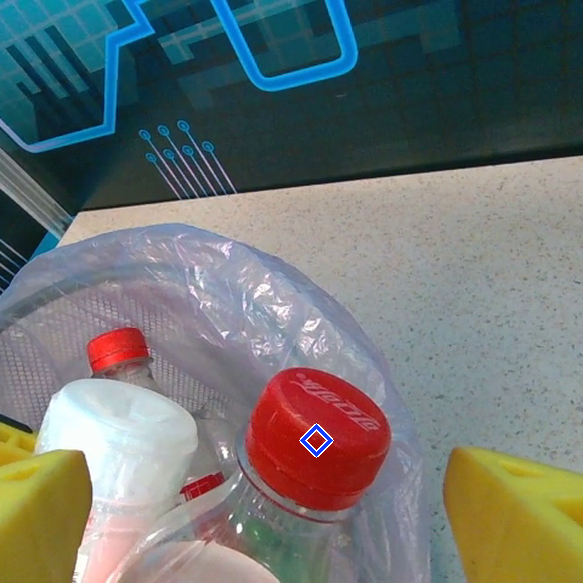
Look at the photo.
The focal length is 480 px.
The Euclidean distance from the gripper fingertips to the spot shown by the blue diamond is 1.2 cm.
